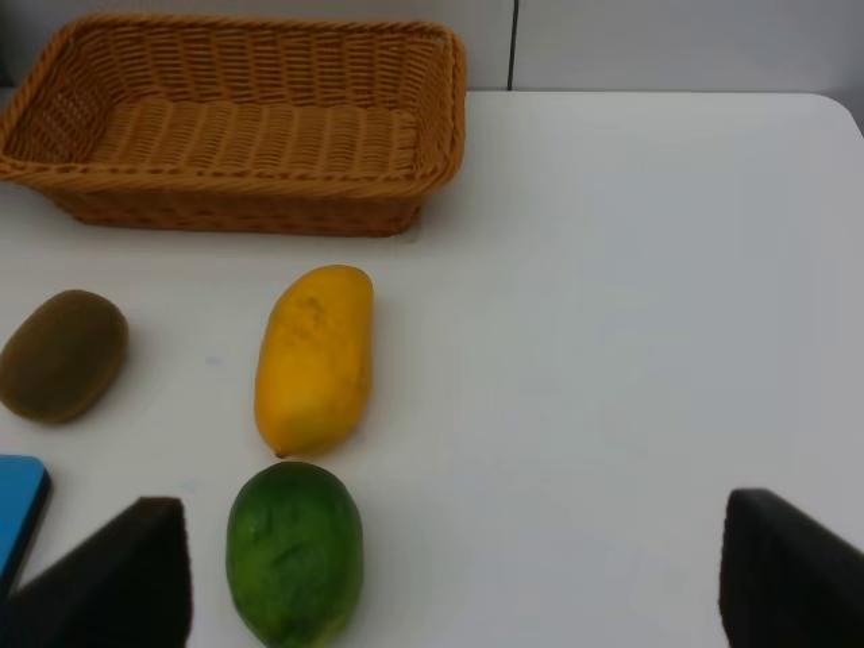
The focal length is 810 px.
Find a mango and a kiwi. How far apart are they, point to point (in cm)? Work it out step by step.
Mango: at (315, 358), depth ≈ 40.5 cm
Kiwi: at (64, 355), depth ≈ 42.8 cm
Offset across the image ≈ 13.3 cm
Depth offset = 42.8 - 40.5 = 2.3 cm
Distance = √(offset across the image² + depth offset²) = √(13.3² + 2.3²) = 13.5 cm
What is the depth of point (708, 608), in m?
0.375
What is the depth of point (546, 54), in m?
0.602
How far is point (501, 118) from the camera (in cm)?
61.2
